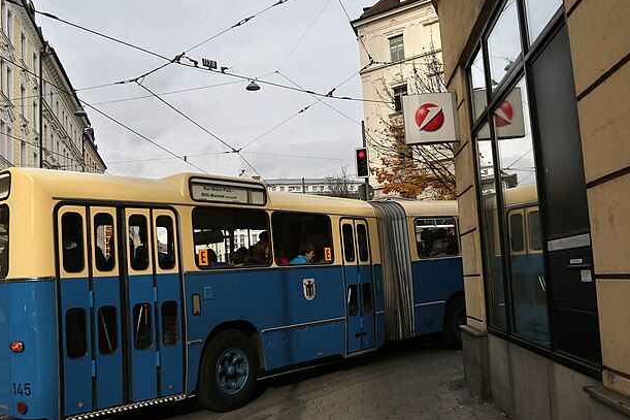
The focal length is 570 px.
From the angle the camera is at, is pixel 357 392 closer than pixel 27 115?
Yes

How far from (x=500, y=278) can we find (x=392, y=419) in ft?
6.49

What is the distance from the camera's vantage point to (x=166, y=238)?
702 centimetres

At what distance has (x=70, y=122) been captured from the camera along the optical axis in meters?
46.0

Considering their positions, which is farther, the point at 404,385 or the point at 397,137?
the point at 397,137

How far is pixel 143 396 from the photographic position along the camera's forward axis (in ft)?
21.1

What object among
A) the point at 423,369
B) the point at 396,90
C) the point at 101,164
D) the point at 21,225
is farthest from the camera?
the point at 101,164

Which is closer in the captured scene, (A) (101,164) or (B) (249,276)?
(B) (249,276)

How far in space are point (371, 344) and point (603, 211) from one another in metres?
7.00

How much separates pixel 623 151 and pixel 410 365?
721 cm

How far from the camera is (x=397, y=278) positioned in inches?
421

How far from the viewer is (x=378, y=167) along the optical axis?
1003 inches

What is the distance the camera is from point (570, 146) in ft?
13.5

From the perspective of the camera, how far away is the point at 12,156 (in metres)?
28.9

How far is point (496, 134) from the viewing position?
611cm

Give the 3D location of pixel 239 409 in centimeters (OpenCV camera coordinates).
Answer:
(-102, 269, 756)

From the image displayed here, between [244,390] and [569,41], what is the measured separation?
590 centimetres

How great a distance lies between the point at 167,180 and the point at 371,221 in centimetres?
425

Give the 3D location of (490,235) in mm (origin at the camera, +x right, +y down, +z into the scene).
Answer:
(2037, 303, 6624)

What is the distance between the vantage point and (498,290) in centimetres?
638

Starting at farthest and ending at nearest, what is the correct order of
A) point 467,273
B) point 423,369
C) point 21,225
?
point 423,369 > point 467,273 > point 21,225

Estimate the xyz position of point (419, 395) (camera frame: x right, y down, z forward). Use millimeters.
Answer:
(1349, 2407, 7302)

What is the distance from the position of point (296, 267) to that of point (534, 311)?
4.26 m
